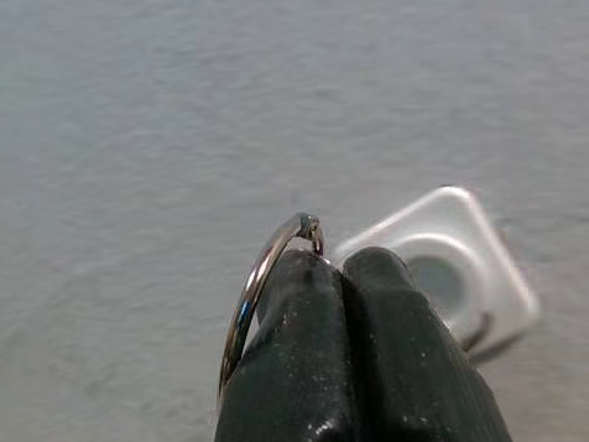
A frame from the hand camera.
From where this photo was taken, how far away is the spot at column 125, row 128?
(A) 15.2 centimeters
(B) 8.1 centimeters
A
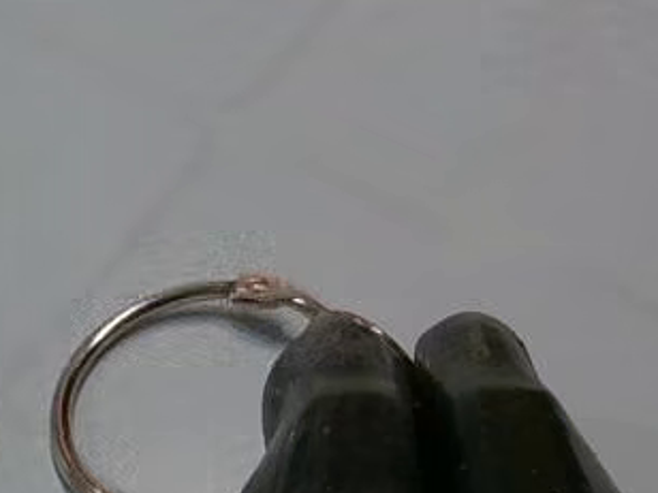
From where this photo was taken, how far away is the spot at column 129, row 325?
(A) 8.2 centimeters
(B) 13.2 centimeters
B
